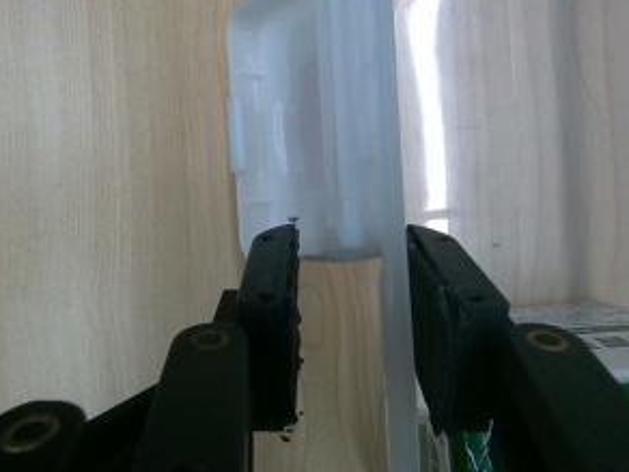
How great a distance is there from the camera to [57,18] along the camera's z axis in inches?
7.08

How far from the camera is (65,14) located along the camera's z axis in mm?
180

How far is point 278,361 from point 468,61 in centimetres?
14.6

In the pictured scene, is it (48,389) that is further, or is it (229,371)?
(48,389)

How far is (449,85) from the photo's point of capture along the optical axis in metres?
0.18

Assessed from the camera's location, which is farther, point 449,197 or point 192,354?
point 449,197

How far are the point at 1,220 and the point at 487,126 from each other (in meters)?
0.19

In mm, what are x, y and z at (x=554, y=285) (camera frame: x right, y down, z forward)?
(91, 19, 178)

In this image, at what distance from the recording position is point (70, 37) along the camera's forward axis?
18.0 centimetres

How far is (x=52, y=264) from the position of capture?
18.3cm

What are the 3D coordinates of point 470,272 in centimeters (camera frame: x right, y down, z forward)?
(2.7, 0.6, 8.2)

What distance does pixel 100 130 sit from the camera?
181mm

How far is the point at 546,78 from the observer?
17.6 centimetres

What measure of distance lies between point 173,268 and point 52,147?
0.219 ft

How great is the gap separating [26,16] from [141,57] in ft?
0.16

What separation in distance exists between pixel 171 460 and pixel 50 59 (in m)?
0.18

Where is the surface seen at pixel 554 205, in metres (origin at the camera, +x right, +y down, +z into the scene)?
(0.091, -0.011, 0.177)

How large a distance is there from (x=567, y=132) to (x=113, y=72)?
6.90 inches

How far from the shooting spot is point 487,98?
177mm

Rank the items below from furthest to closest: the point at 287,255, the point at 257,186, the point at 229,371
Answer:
the point at 257,186 → the point at 287,255 → the point at 229,371

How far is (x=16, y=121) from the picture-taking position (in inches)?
7.13

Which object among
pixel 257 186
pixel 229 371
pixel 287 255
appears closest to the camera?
pixel 229 371

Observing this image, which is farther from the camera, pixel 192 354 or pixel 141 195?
pixel 141 195
